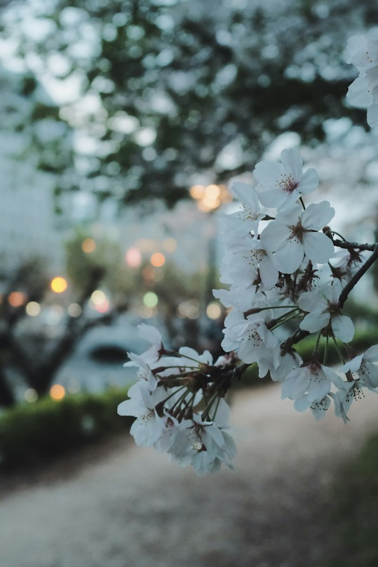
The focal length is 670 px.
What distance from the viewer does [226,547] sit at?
7569 mm

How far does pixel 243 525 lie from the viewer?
324 inches

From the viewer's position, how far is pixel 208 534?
803 centimetres

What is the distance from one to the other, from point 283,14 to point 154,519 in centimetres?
627

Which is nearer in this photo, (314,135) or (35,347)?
(314,135)

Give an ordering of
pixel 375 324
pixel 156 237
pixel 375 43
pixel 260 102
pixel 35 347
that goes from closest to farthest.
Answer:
pixel 375 43 < pixel 260 102 < pixel 35 347 < pixel 375 324 < pixel 156 237

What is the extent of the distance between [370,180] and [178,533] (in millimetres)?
8066

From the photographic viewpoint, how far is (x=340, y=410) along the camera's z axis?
868mm

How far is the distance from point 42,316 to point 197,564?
23.6m

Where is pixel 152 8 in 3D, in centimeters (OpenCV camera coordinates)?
(-30, -231, 592)

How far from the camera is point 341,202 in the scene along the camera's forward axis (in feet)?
49.6

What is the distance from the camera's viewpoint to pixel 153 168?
664 centimetres

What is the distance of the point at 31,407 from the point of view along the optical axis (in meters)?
12.5

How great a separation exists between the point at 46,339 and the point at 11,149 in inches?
2068

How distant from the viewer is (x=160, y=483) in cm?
1050

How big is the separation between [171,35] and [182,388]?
560 centimetres

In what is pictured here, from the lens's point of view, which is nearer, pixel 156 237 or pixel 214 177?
pixel 214 177

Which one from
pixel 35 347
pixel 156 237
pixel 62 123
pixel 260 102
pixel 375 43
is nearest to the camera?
pixel 375 43

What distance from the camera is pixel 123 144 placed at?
20.9 ft

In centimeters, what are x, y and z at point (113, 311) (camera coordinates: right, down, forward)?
(-178, 69, 1616)

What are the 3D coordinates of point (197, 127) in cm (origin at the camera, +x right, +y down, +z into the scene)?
(8, -145, 645)

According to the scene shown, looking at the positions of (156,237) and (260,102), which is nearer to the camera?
(260,102)

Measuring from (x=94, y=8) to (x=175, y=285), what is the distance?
82.8 ft
